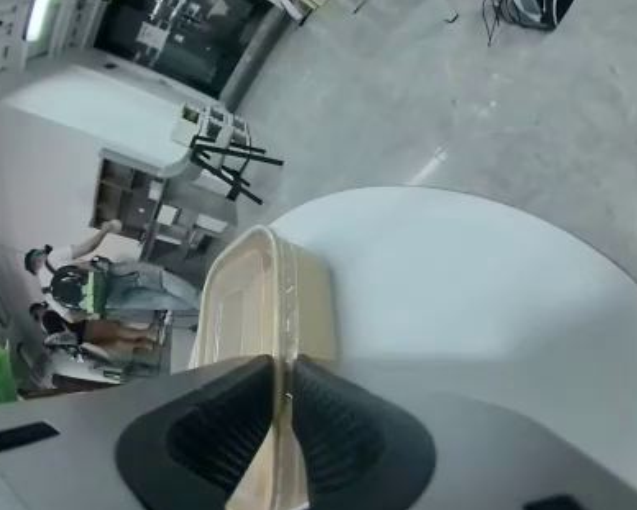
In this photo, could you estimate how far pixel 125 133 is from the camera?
1777 mm

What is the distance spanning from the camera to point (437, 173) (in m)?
0.916

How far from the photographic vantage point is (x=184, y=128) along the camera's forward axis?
2.180 meters

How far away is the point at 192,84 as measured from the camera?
369.3 centimetres

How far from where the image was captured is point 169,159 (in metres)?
2.019

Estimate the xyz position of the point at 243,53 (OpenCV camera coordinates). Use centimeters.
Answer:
(-127.5, -371.3, 359.2)

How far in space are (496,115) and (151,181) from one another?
257.8cm

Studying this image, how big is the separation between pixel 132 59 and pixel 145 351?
4929 mm

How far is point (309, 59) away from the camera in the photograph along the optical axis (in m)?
2.091

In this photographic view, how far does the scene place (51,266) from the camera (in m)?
1.262

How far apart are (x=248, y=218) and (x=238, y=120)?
67.25 inches

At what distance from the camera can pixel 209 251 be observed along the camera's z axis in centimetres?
280.5

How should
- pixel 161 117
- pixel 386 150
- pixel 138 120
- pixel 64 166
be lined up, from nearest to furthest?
pixel 386 150 < pixel 64 166 < pixel 138 120 < pixel 161 117

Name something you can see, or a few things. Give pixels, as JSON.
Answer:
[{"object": "tabletop", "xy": [491, 305]}, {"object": "container", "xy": [273, 289]}]

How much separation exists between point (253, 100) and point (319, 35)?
155.5 centimetres

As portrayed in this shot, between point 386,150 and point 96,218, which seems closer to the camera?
point 386,150

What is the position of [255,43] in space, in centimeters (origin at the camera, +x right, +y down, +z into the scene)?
(-101.2, -373.9, 341.3)

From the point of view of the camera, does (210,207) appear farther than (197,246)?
No
